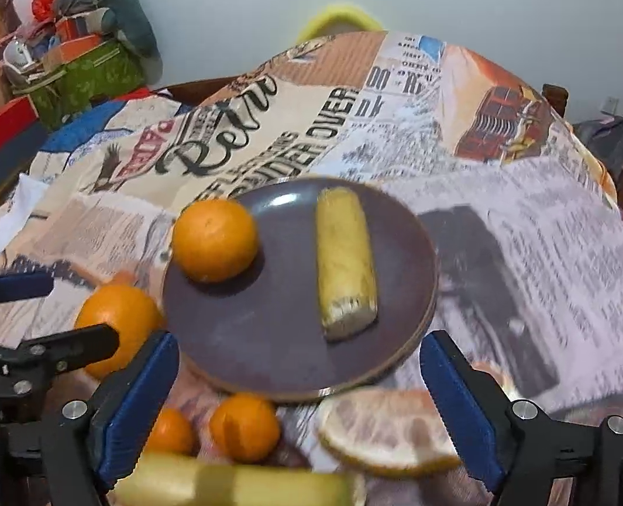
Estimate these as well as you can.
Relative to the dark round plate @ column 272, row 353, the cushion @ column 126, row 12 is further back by 96.1 cm.
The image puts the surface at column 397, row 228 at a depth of 26.4 cm.
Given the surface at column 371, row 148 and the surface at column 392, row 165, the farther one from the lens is the surface at column 371, row 148.
